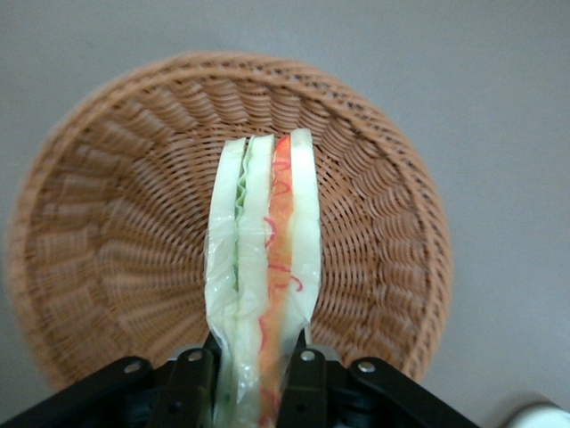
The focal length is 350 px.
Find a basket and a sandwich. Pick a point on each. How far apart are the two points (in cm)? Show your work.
Basket: at (107, 241), depth ≈ 26.4 cm
Sandwich: at (264, 259), depth ≈ 13.9 cm
Offset across the image ≈ 12.9 cm
Depth offset = 26.4 - 13.9 = 12.5 cm
Straight-line distance = sqrt(offset across the image^2 + depth offset^2) = sqrt(12.9^2 + 12.5^2) = 18.0 cm
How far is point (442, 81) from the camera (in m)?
0.263
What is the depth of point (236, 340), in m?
0.127
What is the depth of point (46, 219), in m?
0.230
